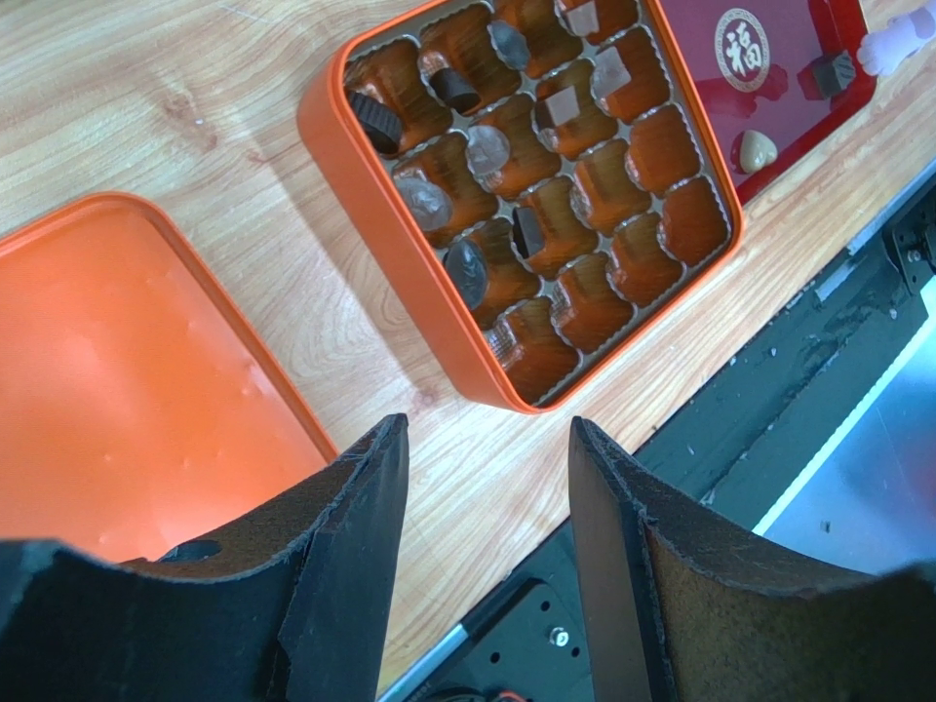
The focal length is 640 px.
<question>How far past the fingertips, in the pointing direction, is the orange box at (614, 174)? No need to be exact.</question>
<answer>9 inches</answer>
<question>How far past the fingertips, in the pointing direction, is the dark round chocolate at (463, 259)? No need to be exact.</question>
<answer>6 inches</answer>
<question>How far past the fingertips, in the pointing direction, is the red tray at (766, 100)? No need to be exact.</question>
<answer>14 inches</answer>
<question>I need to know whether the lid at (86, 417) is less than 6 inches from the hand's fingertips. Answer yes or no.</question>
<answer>No</answer>
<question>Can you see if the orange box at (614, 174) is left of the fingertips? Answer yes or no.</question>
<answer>No</answer>
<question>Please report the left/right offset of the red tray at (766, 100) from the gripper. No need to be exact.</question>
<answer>Right by 8 inches</answer>
